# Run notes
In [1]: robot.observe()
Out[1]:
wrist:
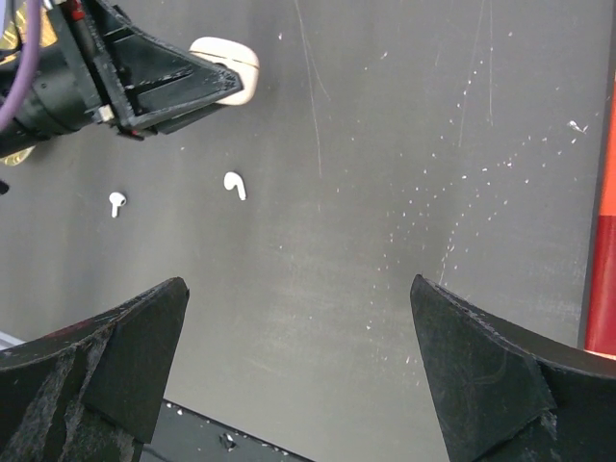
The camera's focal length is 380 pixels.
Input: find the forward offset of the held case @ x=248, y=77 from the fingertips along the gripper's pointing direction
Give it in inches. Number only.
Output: 7.4
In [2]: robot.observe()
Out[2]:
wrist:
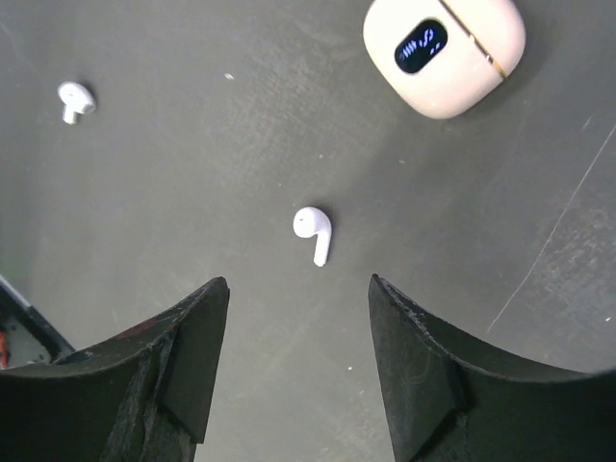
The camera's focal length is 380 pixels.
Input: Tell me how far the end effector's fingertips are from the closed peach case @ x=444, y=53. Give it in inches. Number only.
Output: 3.9
